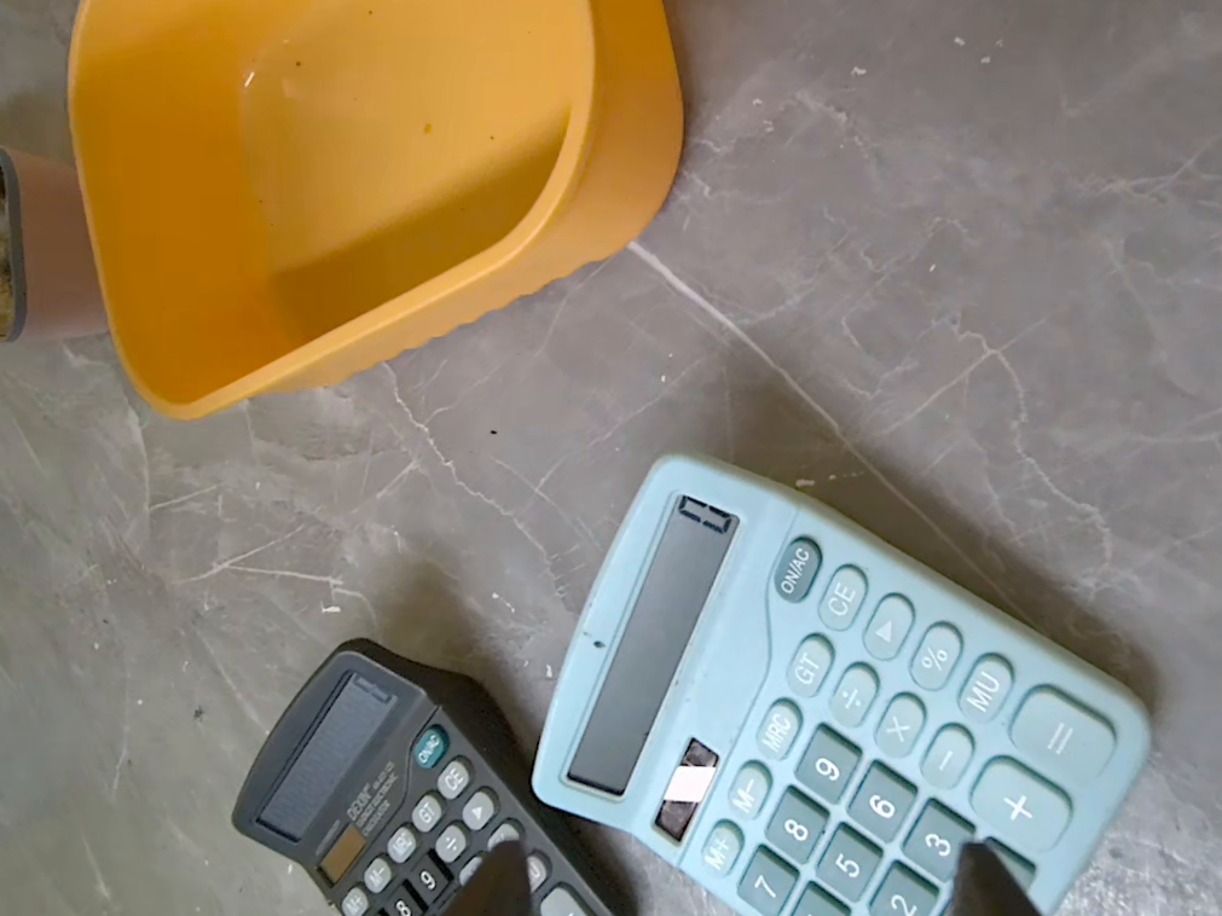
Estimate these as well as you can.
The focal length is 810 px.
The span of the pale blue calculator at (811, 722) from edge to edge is 6 inches.
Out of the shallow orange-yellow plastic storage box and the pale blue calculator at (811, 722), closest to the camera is the pale blue calculator.
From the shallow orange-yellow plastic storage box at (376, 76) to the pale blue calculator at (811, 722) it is 11 inches.
